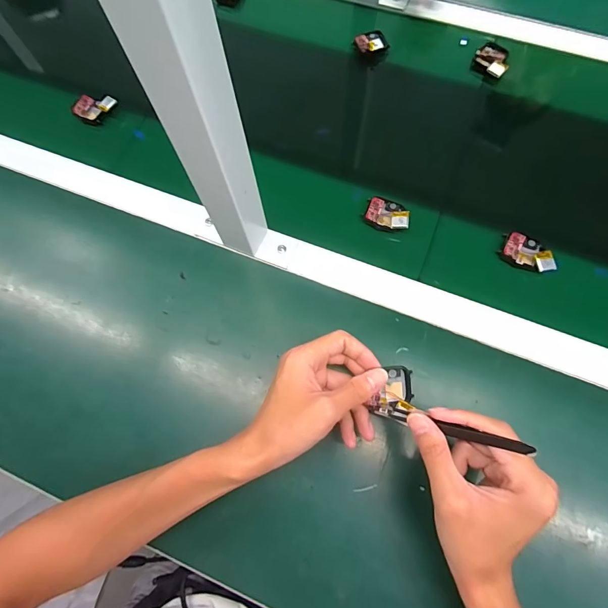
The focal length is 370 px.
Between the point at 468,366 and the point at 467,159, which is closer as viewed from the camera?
the point at 468,366

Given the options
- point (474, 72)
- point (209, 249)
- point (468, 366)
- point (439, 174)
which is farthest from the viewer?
point (439, 174)

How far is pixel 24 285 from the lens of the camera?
1.401ft

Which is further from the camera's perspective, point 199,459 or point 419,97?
point 419,97

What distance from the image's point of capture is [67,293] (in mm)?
416

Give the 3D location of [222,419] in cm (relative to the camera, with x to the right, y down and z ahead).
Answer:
(-8.2, 11.7, 37.1)

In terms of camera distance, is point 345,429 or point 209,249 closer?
point 345,429

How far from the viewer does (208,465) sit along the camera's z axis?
0.290 meters

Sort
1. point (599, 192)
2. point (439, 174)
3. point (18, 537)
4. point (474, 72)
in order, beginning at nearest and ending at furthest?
point (18, 537) → point (474, 72) → point (599, 192) → point (439, 174)

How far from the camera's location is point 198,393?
380 mm

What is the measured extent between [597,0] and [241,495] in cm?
83.1

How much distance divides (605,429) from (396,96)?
4.265 ft

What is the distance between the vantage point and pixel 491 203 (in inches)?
54.79

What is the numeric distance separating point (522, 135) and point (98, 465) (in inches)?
57.15

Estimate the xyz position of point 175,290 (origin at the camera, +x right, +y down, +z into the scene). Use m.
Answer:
(-0.145, -0.016, 0.415)

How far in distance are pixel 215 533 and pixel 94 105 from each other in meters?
0.543

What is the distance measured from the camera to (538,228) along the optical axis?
130.7cm

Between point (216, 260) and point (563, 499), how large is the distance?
42.2cm

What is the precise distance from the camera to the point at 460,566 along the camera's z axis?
0.263 metres

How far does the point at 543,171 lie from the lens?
4.096 ft

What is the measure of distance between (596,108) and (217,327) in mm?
1081

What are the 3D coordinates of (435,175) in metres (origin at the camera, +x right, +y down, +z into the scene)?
(0.521, -0.509, 1.458)

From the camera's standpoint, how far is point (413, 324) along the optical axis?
393 millimetres
